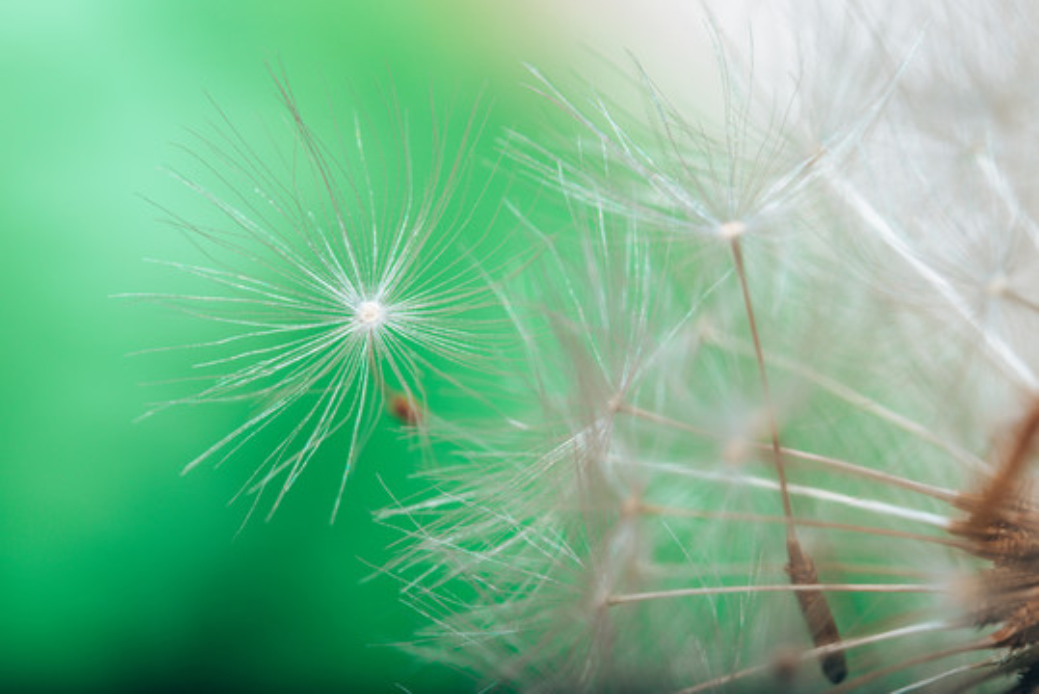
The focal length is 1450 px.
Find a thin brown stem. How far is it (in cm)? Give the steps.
Pixel: (793, 544)
Edge pixels: (731, 240), (835, 683)
Apparent size = √((835 - 731)² + (683 - 240)²) = 455 px
Physical size ≈ 1.2 cm
Depth = focal length · physical size / apparent size = 1450 · 1.2 / 455 = 3.8 cm
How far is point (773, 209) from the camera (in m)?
0.04
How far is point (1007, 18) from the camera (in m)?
0.04
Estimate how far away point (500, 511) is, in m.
0.04
